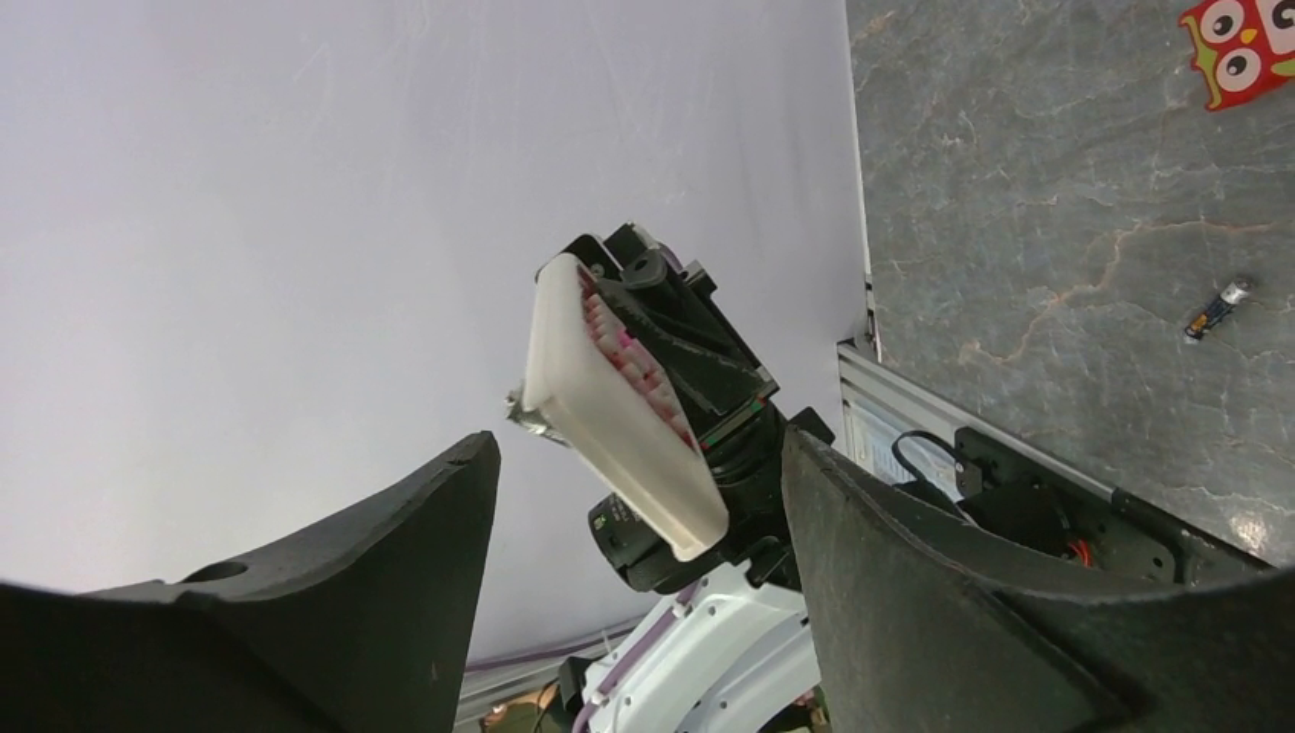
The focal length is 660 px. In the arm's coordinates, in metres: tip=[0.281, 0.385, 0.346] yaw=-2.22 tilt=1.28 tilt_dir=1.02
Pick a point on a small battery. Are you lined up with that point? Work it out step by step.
Small battery: at (1239, 289)
Where the gripper would land if lowered vertically: (672, 434)
Offset right in the picture ≈ -0.053 m (measured in the arm's xy plane; from this camera angle, the point appears right of the landing spot)
Offset up in the picture ≈ -0.116 m (measured in the arm's xy plane; from this camera angle, the point appears above the landing spot)
Picture right, in the arm's axes = (cos(yaw), sin(yaw)) = (cos(-2.22), sin(-2.22)) = (-0.605, -0.797)
Picture up, in the arm's axes = (-sin(yaw), cos(yaw)) = (0.797, -0.605)
Move = offset right * picture right + offset up * picture up = -0.053 * (-0.605, -0.797) + (-0.116) * (0.797, -0.605) = (-0.060, 0.112) m
Goal = tip + move = (0.281, 0.385) + (-0.060, 0.112) = (0.221, 0.497) m
Length of the move = sqrt((-0.060)^2 + 0.112^2) = 0.127 m
Lined up (within 0.02 m)? 0.127 >= 0.02, so no
